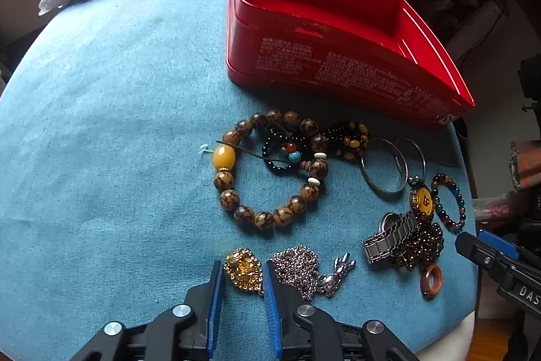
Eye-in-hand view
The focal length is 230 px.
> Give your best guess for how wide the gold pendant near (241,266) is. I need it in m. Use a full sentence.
The breadth of the gold pendant near (241,266) is about 0.019 m.
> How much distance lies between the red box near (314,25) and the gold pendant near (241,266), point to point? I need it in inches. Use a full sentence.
The actual distance between the red box near (314,25) and the gold pendant near (241,266) is close to 5.6 in.
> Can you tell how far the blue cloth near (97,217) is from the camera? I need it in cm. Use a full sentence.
In camera coordinates, the blue cloth near (97,217) has a depth of 12.0 cm.
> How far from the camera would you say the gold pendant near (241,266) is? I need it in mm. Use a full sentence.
The z-distance from the camera to the gold pendant near (241,266) is 123 mm.
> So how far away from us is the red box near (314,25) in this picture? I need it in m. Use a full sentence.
The estimated depth of the red box near (314,25) from the camera is 0.094 m.
